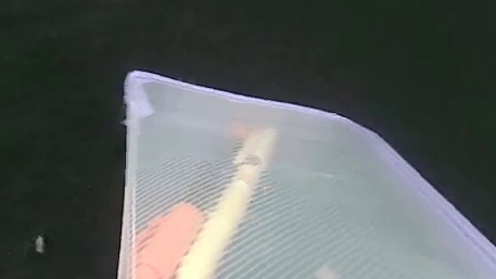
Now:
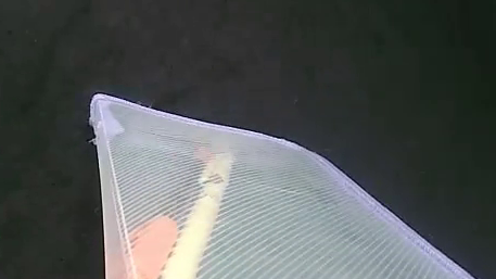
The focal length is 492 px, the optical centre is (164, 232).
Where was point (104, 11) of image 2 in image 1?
out of view
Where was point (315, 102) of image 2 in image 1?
out of view
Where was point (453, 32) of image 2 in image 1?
out of view
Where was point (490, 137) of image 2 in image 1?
out of view
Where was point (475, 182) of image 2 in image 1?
out of view
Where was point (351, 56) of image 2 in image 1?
out of view
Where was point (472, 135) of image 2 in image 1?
out of view
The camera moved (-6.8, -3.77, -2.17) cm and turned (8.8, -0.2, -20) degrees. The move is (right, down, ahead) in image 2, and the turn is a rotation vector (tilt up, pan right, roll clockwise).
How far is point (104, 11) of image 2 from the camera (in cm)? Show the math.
Same point in image 1: out of view, so can't triangulate
Depth by eye ≈ 27.7 cm
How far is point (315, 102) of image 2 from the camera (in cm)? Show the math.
Same point in image 1: out of view, so can't triangulate
Depth by eye ≈ 29.5 cm
